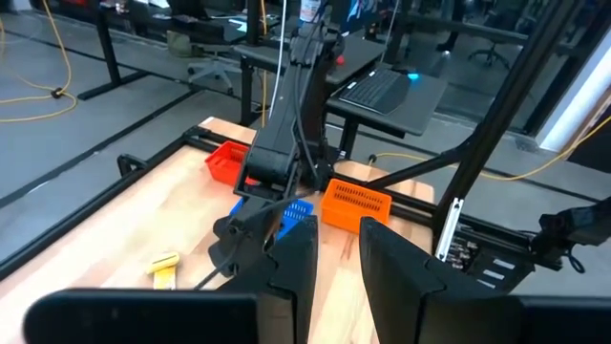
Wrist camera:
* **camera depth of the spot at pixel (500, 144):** 312.2 centimeters
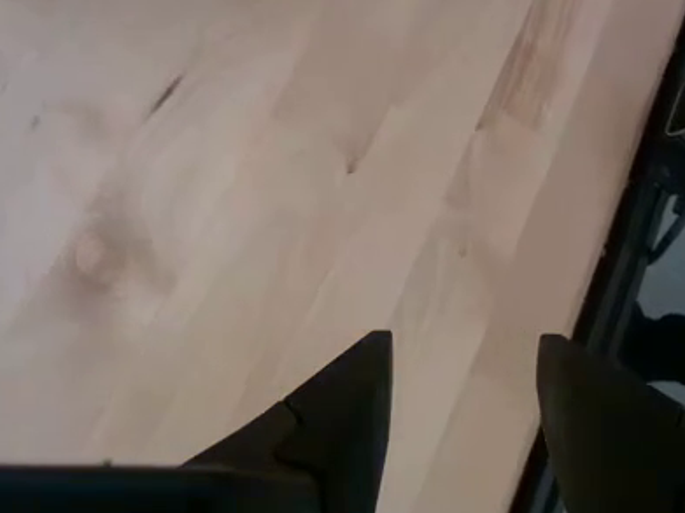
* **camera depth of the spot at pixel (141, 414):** 24.8 centimeters
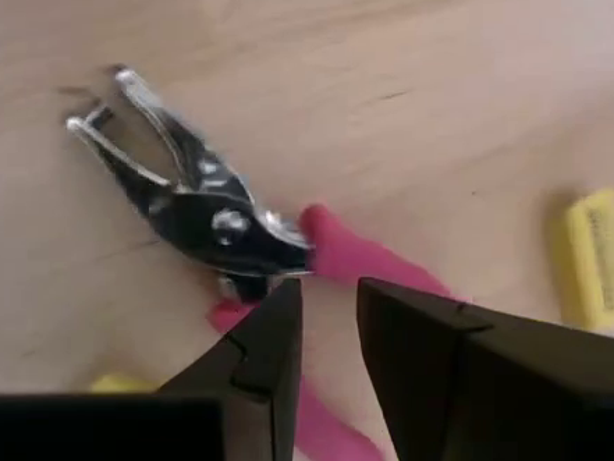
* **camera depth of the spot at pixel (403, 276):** 13.4 centimeters
